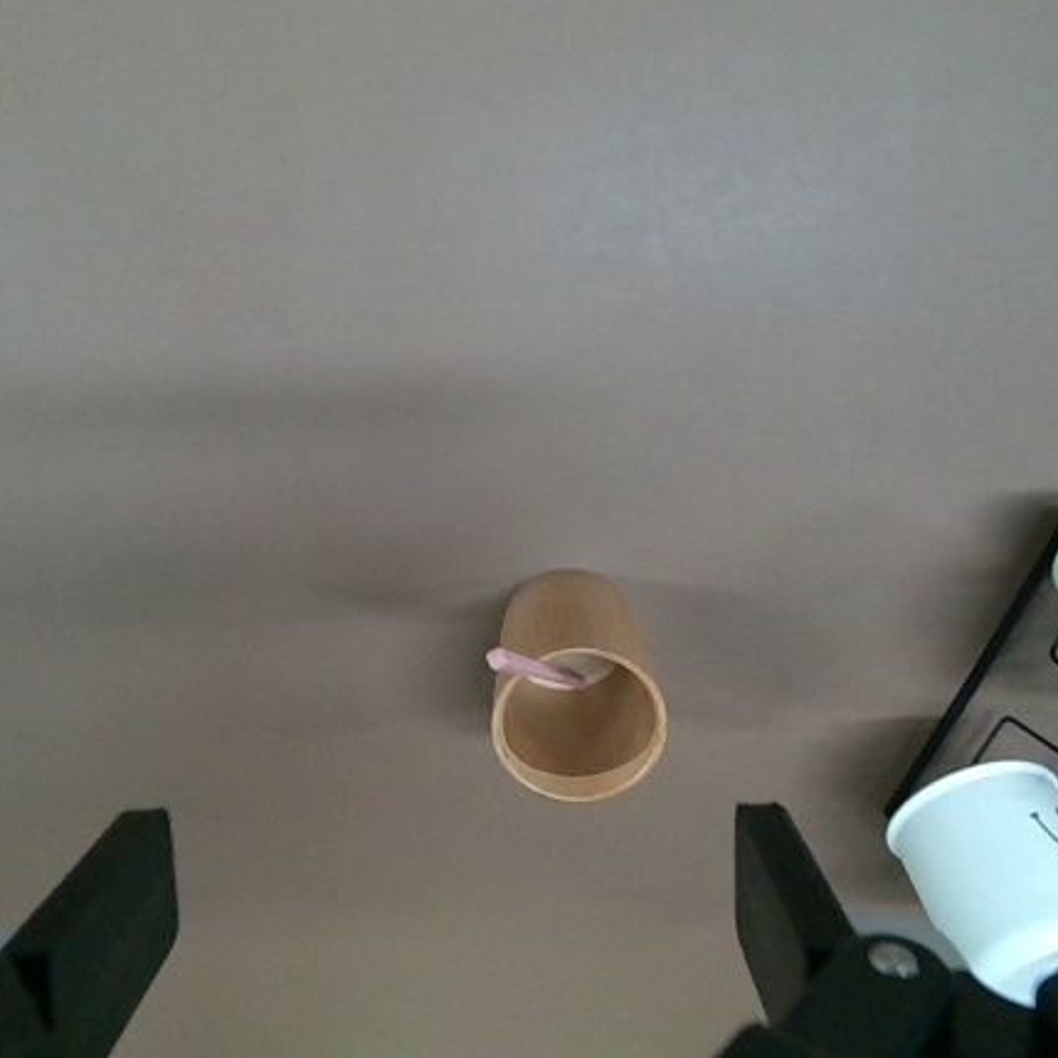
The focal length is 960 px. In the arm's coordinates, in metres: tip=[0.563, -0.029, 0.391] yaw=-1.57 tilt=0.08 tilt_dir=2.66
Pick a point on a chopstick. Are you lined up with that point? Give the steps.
Chopstick: at (538, 669)
Where the gripper would land: (520, 447)
Error right in the image ≈ 0.011 m
Error up in the image ≈ -0.082 m
Image right, in the arm's axes = (cos(yaw), sin(yaw)) = (cos(-1.57), sin(-1.57)) = (0.001, -1.000)
Image up, in the arm's axes = (-sin(yaw), cos(yaw)) = (1.000, 0.001)
Move = error right × image right + error up × image up = 0.011 × (0.001, -1.000) + (-0.082) × (1.000, 0.001) = (-0.082, -0.011) m
Target = tip + move = (0.563, -0.029) + (-0.082, -0.011) = (0.481, -0.040) m
Distance to move = √((-0.082)² + (-0.011)²) = 0.083 m
Lined up (within 0.02 m)? 0.083 ≥ 0.02, so no
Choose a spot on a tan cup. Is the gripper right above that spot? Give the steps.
Tan cup: at (583, 721)
Where the gripper would land: (520, 447)
Error right in the image ≈ 0.034 m
Error up in the image ≈ -0.142 m
Image right, in the arm's axes = (cos(yaw), sin(yaw)) = (cos(-1.57), sin(-1.57)) = (0.001, -1.000)
Image up, in the arm's axes = (-sin(yaw), cos(yaw)) = (1.000, 0.001)
Move = error right × image right + error up × image up = 0.034 × (0.001, -1.000) + (-0.142) × (1.000, 0.001) = (-0.142, -0.034) m
Target = tip + move = (0.563, -0.029) + (-0.142, -0.034) = (0.421, -0.063) m
Distance to move = √((-0.142)² + (-0.034)²) = 0.146 m
Lined up (within 0.02 m)? 0.146 ≥ 0.02, so no
